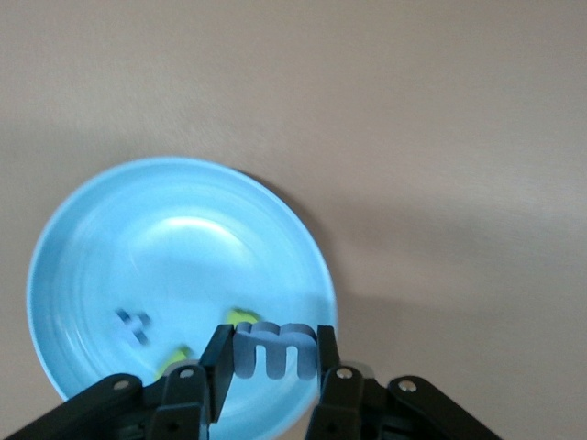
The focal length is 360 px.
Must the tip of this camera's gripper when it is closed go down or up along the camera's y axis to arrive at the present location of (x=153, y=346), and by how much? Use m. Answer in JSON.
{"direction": "down", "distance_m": 0.024}

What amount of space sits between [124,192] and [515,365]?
288mm

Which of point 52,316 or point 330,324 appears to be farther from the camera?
point 52,316

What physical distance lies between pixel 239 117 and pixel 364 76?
0.277 ft

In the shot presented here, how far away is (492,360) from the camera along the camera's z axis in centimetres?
24.4

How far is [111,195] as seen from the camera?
22.9cm

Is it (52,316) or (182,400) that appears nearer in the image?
(182,400)

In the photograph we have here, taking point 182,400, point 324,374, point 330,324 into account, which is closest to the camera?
point 182,400

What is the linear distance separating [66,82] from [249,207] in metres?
0.150

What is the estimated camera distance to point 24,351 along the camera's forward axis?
0.856 ft

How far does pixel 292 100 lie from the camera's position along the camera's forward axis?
23.0 centimetres

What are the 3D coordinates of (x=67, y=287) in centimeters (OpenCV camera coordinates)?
(-15.7, 4.3, 24.1)

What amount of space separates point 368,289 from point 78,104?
0.232 meters

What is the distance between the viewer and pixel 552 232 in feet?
0.761

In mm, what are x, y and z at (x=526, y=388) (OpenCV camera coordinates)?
(160, 114, 245)

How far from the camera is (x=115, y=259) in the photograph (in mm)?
243

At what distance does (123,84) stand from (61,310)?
0.158 meters

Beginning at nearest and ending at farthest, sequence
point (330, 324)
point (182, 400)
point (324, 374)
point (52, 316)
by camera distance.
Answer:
1. point (182, 400)
2. point (324, 374)
3. point (330, 324)
4. point (52, 316)

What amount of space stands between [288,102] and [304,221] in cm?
7.8

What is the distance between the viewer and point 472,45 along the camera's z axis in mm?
221

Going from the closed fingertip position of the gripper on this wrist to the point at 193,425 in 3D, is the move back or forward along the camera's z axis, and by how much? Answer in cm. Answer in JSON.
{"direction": "back", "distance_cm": 7.9}

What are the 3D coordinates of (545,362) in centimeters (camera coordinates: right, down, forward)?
(17.1, 9.5, 24.2)

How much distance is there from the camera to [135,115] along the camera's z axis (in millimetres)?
236

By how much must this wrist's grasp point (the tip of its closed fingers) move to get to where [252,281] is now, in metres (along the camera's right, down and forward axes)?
(-0.019, -0.023, 0.075)

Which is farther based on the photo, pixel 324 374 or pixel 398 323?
pixel 398 323

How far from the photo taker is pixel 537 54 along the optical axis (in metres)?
0.220

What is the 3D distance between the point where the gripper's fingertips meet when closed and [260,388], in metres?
0.097
